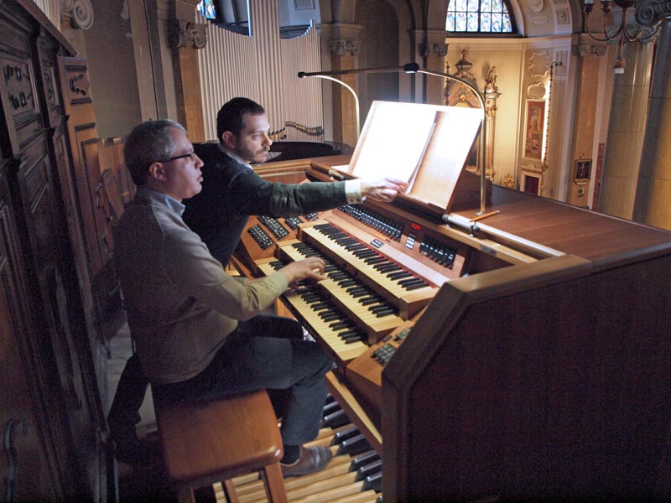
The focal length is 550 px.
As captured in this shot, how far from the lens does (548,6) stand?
11422 millimetres

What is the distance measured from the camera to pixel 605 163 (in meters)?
6.78

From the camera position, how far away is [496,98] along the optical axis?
12461 millimetres

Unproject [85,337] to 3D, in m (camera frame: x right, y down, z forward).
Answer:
(-1.15, 0.40, 2.54)

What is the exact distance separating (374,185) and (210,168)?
2.52 ft

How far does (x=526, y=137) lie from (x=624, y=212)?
6390 millimetres

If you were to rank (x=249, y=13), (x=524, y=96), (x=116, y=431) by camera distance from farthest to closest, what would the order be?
(x=524, y=96), (x=249, y=13), (x=116, y=431)

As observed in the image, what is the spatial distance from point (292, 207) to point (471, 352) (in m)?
1.12

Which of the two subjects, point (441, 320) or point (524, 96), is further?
point (524, 96)

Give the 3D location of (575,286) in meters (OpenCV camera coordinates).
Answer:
(0.72, 0.10, 1.66)

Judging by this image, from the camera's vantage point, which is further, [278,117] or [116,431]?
[278,117]

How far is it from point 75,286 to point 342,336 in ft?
4.08

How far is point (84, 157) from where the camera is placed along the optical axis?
3.30 metres

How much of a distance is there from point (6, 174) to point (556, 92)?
1211 cm

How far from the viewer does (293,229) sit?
134 inches

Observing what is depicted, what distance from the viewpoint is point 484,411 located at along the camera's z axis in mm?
1700

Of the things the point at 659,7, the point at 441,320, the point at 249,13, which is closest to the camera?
the point at 441,320

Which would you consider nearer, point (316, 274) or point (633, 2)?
point (316, 274)

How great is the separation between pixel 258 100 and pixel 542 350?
610 centimetres

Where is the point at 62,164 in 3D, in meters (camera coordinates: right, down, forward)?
(-1.31, -0.42, 2.64)

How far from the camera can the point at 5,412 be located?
1109 millimetres

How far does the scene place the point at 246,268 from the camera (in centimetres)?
344

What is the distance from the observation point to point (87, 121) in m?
3.42
